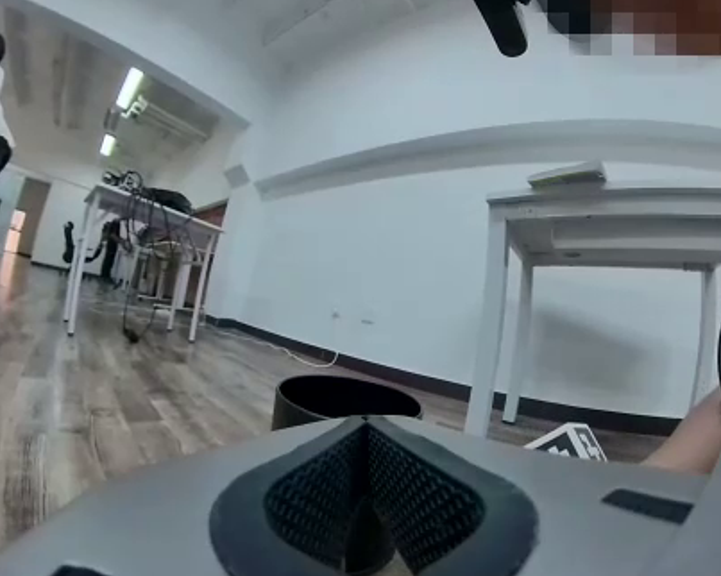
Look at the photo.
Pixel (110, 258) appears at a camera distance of 181.0in.
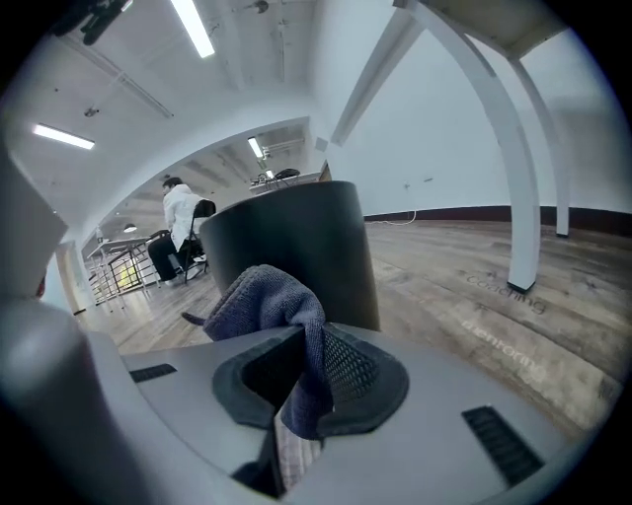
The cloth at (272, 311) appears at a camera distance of 3.9in.
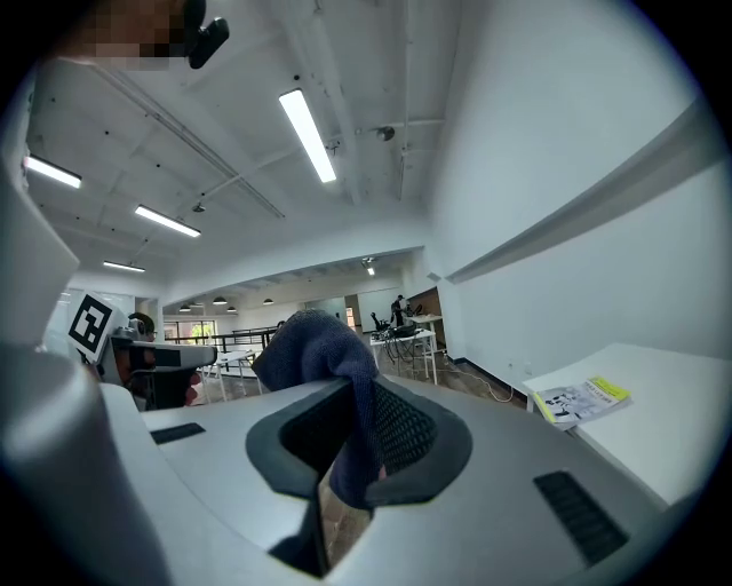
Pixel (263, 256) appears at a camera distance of 135.2in.
